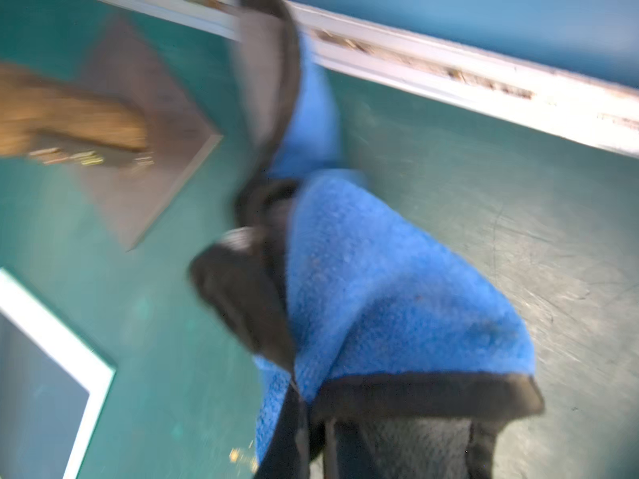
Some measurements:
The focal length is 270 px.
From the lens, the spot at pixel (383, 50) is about 18.0 centimetres away.
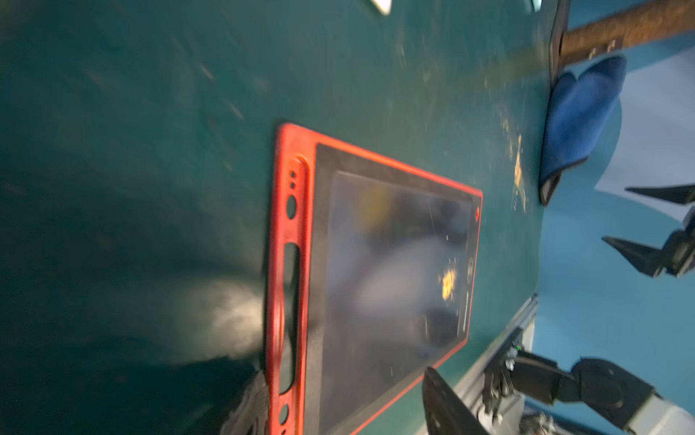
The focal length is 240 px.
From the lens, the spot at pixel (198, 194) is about 7.2 centimetres away.
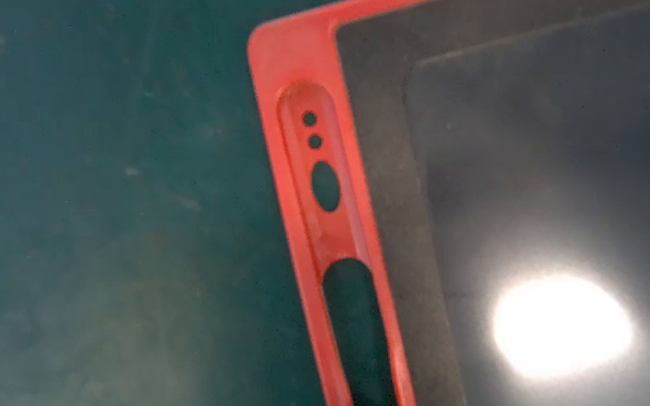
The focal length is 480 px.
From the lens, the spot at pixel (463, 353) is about 8.9 centimetres away.
